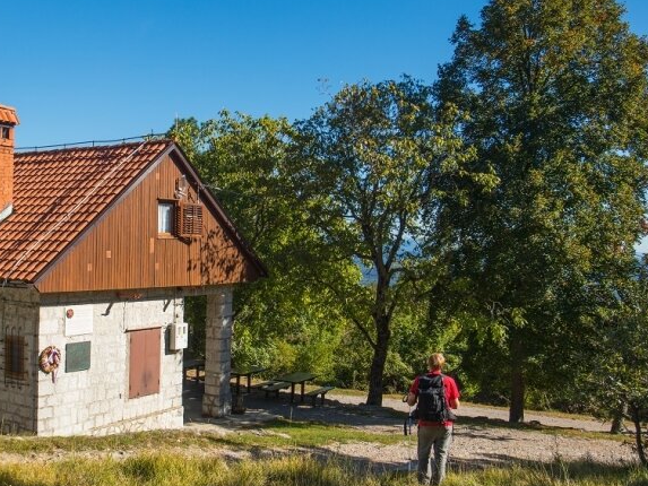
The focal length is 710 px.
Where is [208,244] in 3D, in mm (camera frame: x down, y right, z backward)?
(41, -3004, -18255)

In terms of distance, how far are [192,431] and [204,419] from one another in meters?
3.63

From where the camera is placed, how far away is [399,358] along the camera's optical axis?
35.7m

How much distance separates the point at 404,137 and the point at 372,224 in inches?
110

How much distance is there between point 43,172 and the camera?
672 inches

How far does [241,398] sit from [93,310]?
23.1 feet

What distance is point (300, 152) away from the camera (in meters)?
21.4

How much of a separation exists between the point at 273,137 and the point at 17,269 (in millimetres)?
12802

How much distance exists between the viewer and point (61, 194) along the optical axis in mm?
15755

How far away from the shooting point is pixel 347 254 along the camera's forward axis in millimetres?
21727

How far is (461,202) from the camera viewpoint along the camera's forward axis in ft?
67.6

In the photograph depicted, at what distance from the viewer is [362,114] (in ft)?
67.7

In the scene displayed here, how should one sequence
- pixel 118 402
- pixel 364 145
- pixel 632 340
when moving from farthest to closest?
1. pixel 364 145
2. pixel 118 402
3. pixel 632 340

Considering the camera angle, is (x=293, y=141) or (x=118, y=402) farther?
(x=293, y=141)

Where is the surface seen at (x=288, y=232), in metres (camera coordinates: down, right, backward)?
(-0.37, -1.24, -24.59)

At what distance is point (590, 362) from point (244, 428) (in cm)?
830

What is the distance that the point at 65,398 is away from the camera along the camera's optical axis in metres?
14.1

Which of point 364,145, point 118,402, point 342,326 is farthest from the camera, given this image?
point 342,326

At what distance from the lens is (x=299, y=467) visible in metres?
7.72

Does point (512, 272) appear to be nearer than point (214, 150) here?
Yes

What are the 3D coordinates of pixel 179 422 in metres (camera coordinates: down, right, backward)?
(4.51, -3.65, -17.57)

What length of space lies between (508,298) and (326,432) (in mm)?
7186
